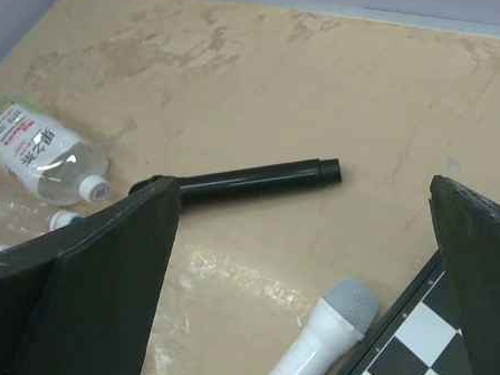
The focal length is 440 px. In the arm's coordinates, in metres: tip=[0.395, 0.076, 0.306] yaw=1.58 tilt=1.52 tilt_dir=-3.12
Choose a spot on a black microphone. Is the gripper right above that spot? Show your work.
Black microphone: at (259, 179)
Going straight down, the gripper lands at: (389, 344)
Offset right in the image ≈ -0.116 m
Offset up in the image ≈ 0.163 m
Image right, in the arm's axes = (cos(yaw), sin(yaw)) = (cos(1.58), sin(1.58)) = (-0.009, 1.000)
Image up, in the arm's axes = (-sin(yaw), cos(yaw)) = (-1.000, -0.009)
Move = offset right × image right + offset up × image up = -0.116 × (-0.009, 1.000) + 0.163 × (-1.000, -0.009) = (-0.162, -0.117) m
Target = tip + move = (0.395, 0.076) + (-0.162, -0.117) = (0.233, -0.041) m
Length of the move = √((-0.162)² + (-0.117)²) = 0.200 m
Lined up (within 0.02 m)? 0.200 ≥ 0.02, so no
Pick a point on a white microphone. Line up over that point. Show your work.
White microphone: at (320, 334)
Going straight down, the gripper lands at: (389, 344)
Offset right in the image ≈ -0.052 m
Offset up in the image ≈ 0.007 m
Image right, in the arm's axes = (cos(yaw), sin(yaw)) = (cos(1.58), sin(1.58)) = (-0.009, 1.000)
Image up, in the arm's axes = (-sin(yaw), cos(yaw)) = (-1.000, -0.009)
Move = offset right × image right + offset up × image up = -0.052 × (-0.009, 1.000) + 0.007 × (-1.000, -0.009) = (-0.007, -0.052) m
Target = tip + move = (0.395, 0.076) + (-0.007, -0.052) = (0.388, 0.024) m
Length of the move = √((-0.007)² + (-0.052)²) = 0.052 m
Lined up before the move (within 0.02 m)? 0.052 ≥ 0.02, so no
